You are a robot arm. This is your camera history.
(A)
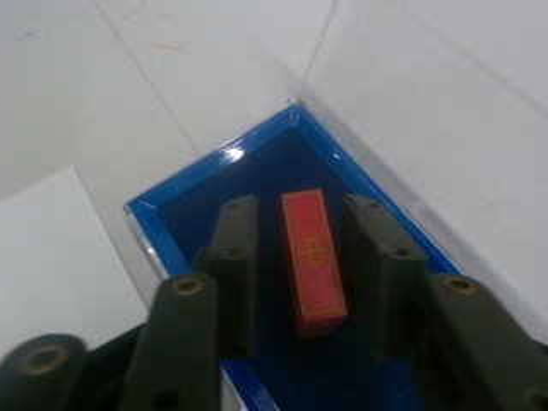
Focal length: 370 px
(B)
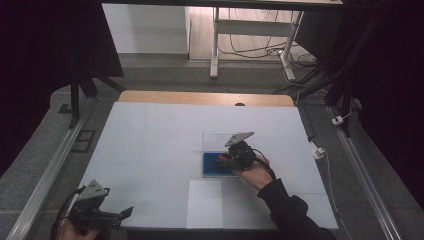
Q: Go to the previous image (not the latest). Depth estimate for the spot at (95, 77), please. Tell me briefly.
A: From the lens, the spot at (95, 77) is about 0.194m away.
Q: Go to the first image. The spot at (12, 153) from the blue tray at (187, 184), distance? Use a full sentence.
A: As the crow flies, the spot at (12, 153) to the blue tray at (187, 184) is 0.098m.
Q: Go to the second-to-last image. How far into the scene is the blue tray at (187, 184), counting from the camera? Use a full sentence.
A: The distance between the lens and the blue tray at (187, 184) is 0.146m.
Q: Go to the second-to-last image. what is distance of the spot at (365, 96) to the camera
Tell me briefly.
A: The depth at the spot at (365, 96) is 0.181m.
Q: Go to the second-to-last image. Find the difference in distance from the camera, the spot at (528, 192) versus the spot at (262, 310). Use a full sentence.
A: Taking the spot at (262, 310) as the reference, the spot at (528, 192) is farther away by 0.031m.
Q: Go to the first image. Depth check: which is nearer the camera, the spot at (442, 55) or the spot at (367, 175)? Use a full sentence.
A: Of the spot at (367, 175) and the spot at (442, 55), the one nearer the lens is the spot at (367, 175).
